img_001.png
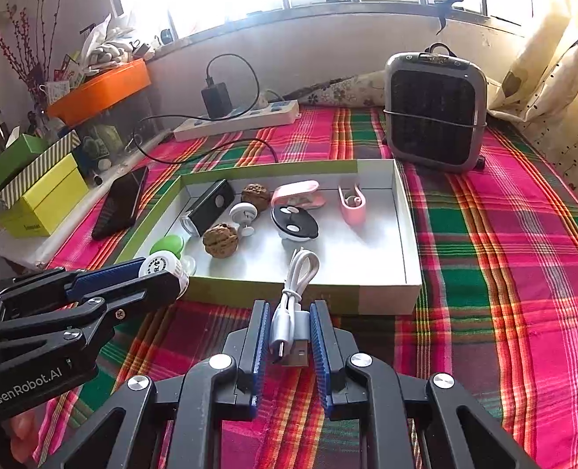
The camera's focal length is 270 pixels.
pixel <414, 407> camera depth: 6.0 centimetres
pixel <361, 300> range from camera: 15.9 centimetres
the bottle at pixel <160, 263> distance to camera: 14.3 centimetres
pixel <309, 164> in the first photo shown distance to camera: 26.2 centimetres
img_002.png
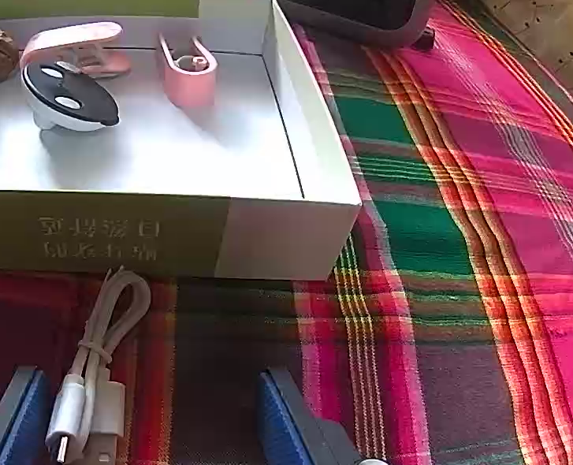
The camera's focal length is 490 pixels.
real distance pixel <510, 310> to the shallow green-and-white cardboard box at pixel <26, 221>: 17.0 centimetres
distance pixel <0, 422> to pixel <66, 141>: 12.6 centimetres
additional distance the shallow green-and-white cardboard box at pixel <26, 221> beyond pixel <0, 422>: 3.7 centimetres
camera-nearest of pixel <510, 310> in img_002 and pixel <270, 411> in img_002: pixel <270, 411> in img_002
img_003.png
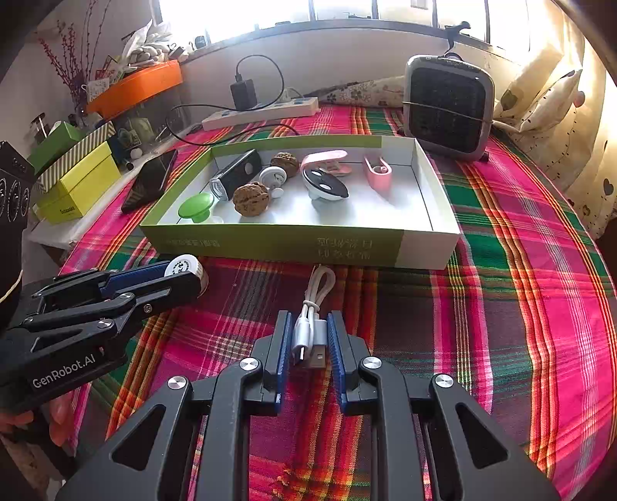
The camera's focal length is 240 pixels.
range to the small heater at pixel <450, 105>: 19.8 centimetres
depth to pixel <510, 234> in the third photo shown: 15.7 centimetres
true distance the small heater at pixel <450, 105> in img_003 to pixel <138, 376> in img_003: 39.5 centimetres
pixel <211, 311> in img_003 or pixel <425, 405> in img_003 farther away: pixel <211, 311> in img_003
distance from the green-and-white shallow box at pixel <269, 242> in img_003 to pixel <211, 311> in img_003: 6.1 centimetres
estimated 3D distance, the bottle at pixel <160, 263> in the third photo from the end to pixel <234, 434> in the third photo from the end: 11.2 centimetres
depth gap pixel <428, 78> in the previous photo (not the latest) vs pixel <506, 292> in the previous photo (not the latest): 10.7 centimetres
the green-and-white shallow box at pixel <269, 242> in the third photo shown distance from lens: 15.2 centimetres
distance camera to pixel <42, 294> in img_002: 13.0 centimetres
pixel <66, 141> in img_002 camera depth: 17.4 centimetres
